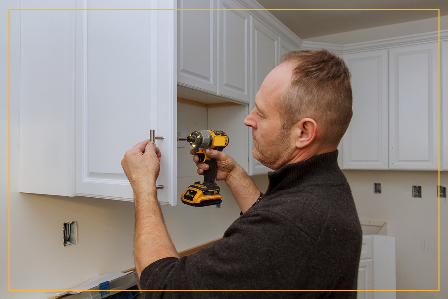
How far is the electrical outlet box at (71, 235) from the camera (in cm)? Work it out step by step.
Edge pixels: (70, 221), (70, 245)
True size: about 11.1 cm
Size in the image = 245 - 221 = 24 px
Focal length: about 340 px
Depth = focal length * true size / size in the image = 340 * 11.1 / 24 = 157.2 cm
